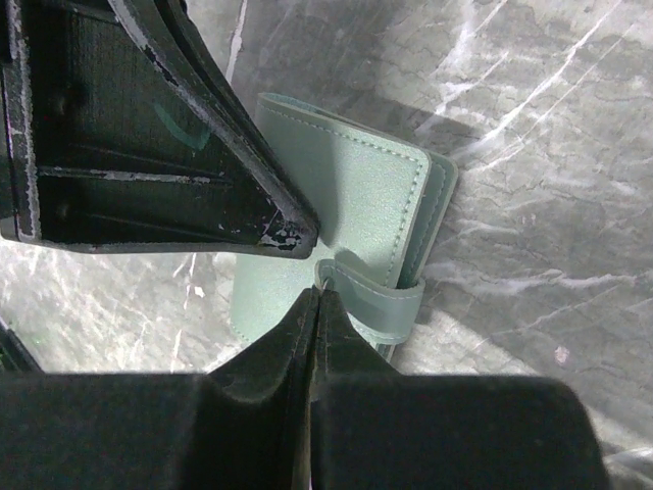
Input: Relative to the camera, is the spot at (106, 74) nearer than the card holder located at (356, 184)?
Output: yes
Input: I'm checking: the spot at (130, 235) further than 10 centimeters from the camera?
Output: yes
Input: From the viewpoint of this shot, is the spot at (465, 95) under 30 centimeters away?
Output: yes
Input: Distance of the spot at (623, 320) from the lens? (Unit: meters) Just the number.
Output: 0.120
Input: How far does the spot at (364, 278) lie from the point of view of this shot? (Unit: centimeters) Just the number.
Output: 14.8
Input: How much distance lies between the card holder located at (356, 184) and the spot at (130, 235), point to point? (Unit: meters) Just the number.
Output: 0.070
